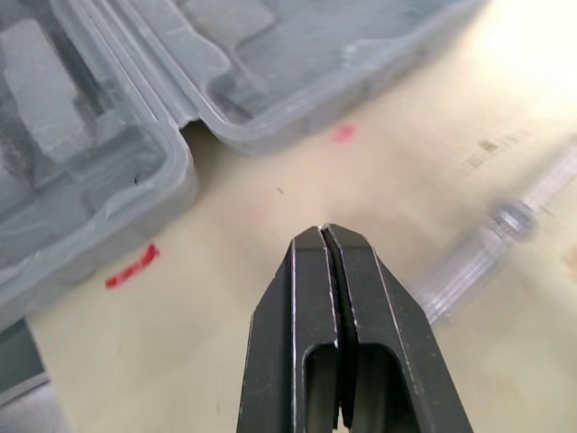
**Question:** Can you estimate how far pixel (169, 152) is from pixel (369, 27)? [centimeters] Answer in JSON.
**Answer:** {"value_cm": 8.2}

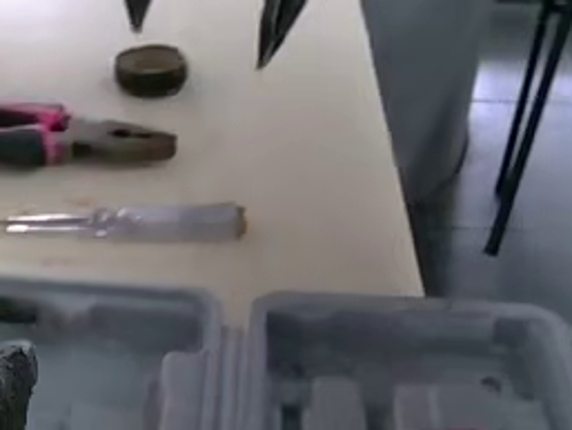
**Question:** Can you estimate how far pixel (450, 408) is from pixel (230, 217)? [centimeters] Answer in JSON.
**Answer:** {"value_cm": 13.5}

